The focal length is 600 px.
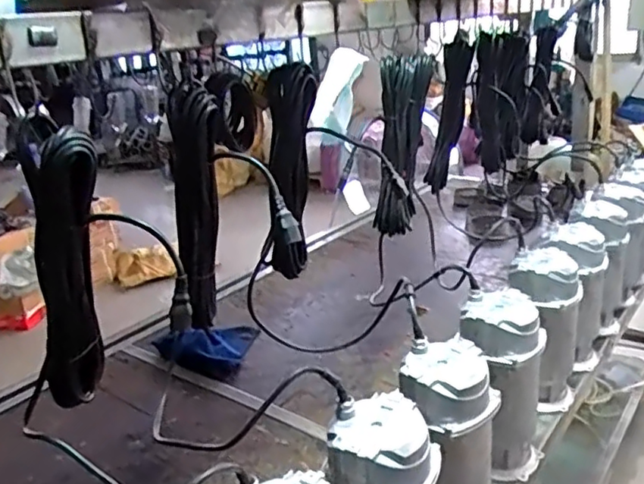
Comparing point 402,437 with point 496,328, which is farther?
point 496,328

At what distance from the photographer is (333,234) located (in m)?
2.326

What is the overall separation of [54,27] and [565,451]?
7.324ft

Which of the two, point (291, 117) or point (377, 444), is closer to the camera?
point (377, 444)

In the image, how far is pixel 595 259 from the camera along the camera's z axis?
3.965 ft

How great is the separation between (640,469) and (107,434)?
1.844 metres

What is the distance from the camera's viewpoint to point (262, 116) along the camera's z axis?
3.100ft

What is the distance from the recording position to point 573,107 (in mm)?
2374

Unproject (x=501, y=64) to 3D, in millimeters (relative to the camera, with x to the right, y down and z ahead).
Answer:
(474, -470, 1579)

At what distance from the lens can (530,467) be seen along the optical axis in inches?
40.28

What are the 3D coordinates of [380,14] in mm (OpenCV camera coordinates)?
(117, -454, 1191)

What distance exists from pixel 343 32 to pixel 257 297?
88.4 centimetres

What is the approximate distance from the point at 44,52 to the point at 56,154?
0.149 meters

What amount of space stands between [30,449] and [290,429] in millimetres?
493

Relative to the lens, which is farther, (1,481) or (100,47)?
(1,481)

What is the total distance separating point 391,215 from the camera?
1213 millimetres

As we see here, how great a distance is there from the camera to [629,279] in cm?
152.9

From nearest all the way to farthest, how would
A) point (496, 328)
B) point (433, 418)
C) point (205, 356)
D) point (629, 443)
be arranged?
point (433, 418) → point (496, 328) → point (205, 356) → point (629, 443)

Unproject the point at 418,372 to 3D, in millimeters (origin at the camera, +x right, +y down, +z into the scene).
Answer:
(130, 175, 804)

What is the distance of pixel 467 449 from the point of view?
0.807 m

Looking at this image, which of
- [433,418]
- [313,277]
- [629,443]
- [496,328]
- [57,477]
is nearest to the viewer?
[433,418]

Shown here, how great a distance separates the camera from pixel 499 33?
1.539 m

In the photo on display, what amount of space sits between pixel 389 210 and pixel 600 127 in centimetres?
168.4
